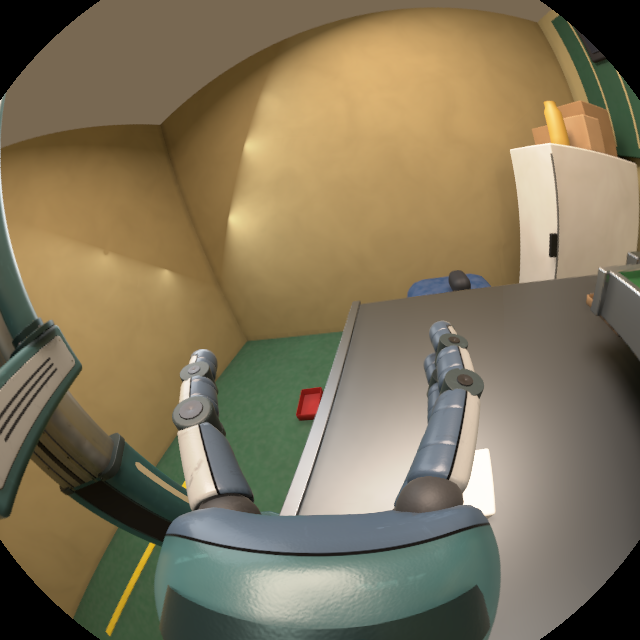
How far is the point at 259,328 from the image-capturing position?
2.33 meters

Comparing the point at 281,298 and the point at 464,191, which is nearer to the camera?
the point at 464,191

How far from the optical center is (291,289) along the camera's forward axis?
1.98 meters

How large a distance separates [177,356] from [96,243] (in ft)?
3.57

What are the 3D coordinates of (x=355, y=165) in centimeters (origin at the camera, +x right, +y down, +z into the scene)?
(23.7, -103.2, 131.6)

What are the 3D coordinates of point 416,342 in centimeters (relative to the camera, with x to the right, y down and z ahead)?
(20.9, 4.9, 47.6)

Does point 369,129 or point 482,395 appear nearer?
point 482,395

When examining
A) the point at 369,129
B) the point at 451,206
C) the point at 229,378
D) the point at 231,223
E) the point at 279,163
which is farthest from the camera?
the point at 229,378

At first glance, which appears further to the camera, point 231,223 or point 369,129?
point 231,223

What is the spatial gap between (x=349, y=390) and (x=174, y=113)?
2.61m

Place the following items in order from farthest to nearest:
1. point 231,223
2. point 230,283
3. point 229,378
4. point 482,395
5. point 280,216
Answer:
1. point 230,283
2. point 229,378
3. point 231,223
4. point 280,216
5. point 482,395

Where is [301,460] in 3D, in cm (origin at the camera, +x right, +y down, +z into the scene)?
(-2.8, 21.5, 31.3)

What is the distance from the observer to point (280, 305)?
82.93 inches

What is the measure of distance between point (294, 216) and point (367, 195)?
56.0 centimetres

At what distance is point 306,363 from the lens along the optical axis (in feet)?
6.02

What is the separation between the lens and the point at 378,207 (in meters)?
1.44

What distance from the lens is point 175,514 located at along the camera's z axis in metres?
0.29

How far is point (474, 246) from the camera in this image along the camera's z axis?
53.90 inches

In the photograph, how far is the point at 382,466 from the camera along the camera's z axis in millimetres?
273

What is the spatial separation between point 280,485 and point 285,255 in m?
1.61

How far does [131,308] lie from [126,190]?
0.94m

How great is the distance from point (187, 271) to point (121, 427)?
4.548 feet

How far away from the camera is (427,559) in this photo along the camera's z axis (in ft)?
0.06
